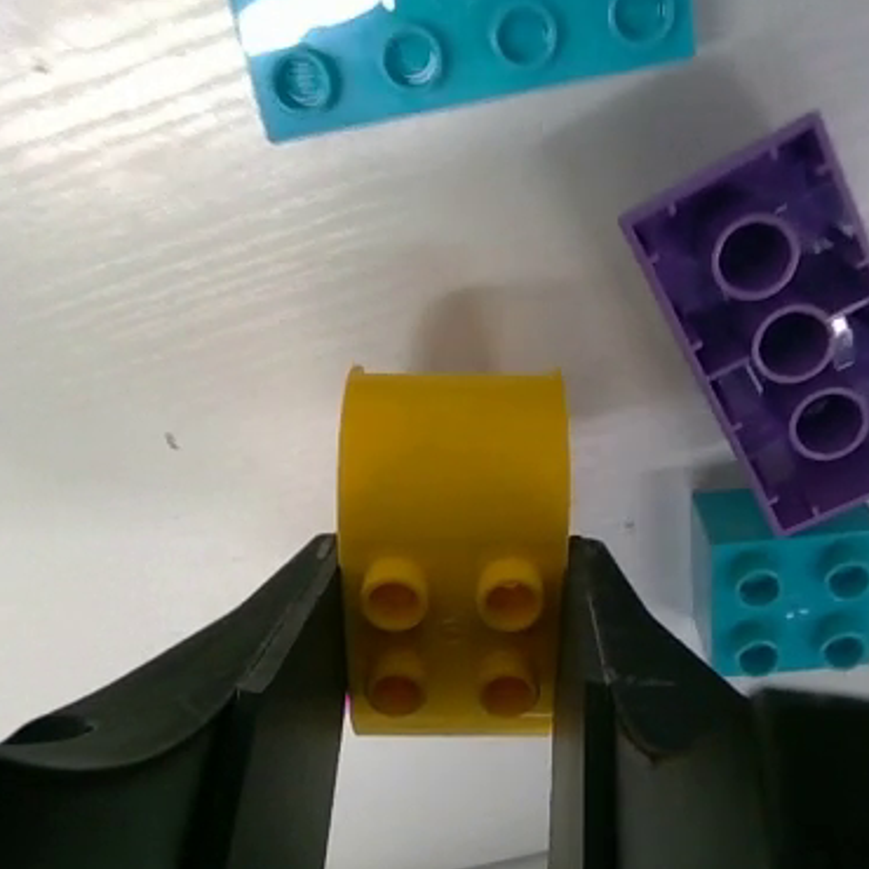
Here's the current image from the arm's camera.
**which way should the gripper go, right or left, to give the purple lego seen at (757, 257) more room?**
left

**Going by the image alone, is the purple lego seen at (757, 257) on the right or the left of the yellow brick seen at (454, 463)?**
right

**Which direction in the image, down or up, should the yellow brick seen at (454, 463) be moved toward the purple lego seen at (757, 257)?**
up

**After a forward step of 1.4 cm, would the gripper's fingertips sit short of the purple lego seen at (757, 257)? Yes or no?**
yes

